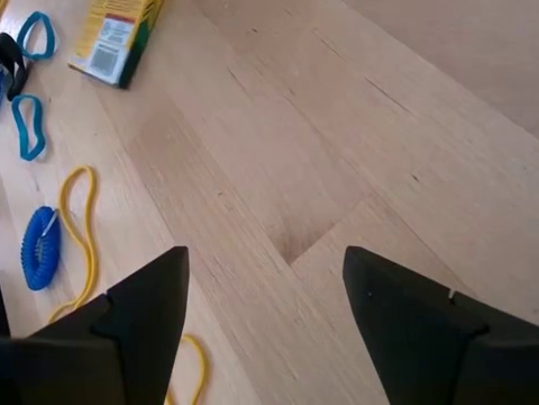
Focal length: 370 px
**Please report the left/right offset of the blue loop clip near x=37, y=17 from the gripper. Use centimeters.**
Left 20.1 cm.

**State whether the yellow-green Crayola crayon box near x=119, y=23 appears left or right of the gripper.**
Left.

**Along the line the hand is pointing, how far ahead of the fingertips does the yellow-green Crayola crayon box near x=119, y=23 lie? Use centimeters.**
17.8 cm.

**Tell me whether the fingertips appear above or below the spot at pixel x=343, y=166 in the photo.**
Below.

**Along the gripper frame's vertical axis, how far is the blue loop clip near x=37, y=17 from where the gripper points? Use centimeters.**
Up 9.7 cm.

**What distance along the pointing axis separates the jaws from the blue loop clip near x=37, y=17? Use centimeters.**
28.9 cm.

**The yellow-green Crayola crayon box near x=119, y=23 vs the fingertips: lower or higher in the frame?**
Higher.

